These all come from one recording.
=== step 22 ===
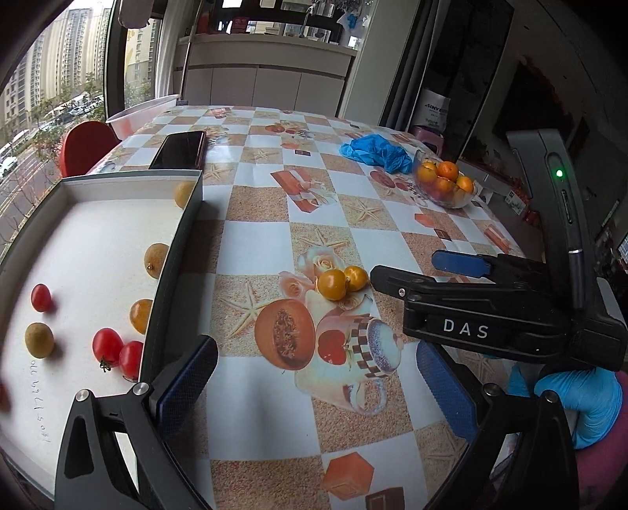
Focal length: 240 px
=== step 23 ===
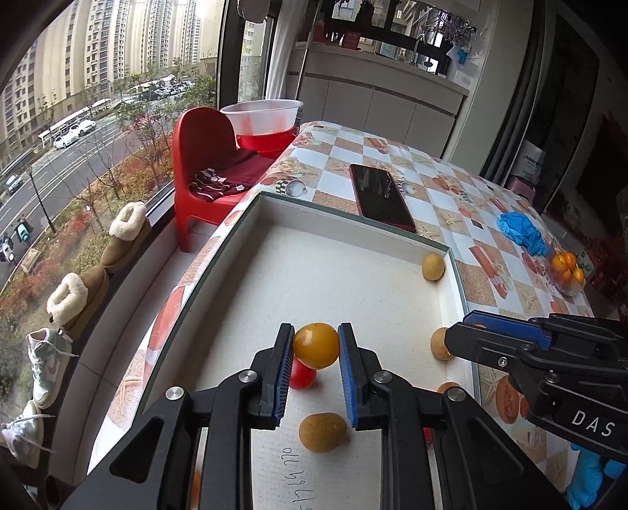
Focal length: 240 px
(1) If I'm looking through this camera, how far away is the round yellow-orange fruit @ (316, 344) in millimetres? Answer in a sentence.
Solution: The camera is 110 mm from the round yellow-orange fruit @ (316, 344).
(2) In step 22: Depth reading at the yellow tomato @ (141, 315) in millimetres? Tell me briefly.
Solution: 118 mm or so.
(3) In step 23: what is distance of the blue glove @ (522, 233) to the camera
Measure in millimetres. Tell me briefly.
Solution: 344 mm from the camera.
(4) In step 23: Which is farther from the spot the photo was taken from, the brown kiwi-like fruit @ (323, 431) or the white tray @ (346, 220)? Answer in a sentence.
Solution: The farther one is the white tray.
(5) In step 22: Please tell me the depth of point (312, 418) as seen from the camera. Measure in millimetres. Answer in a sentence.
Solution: I'd say 124 mm.
